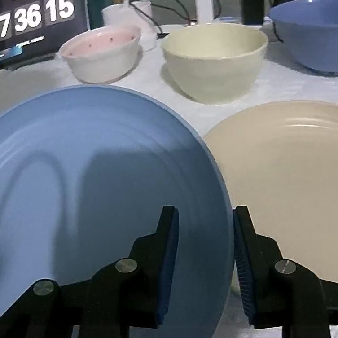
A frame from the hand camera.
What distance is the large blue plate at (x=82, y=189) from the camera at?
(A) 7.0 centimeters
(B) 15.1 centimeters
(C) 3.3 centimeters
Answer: (B) 15.1 centimeters
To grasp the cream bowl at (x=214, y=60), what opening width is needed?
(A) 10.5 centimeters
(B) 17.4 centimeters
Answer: (A) 10.5 centimeters
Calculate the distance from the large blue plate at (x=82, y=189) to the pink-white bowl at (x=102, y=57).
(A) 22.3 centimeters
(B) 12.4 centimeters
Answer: (A) 22.3 centimeters
